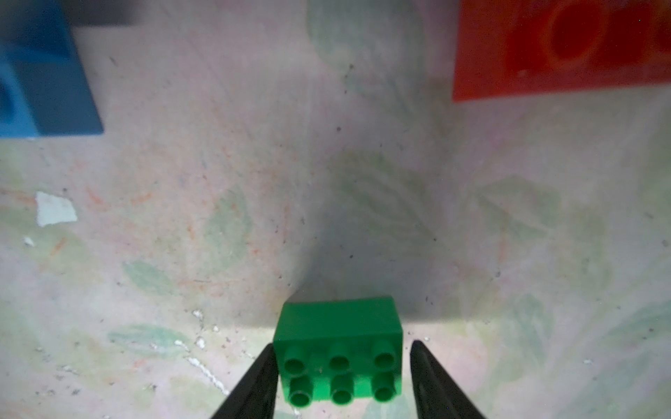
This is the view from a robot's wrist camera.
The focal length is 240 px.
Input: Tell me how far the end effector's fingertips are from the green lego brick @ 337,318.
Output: 0.014 m
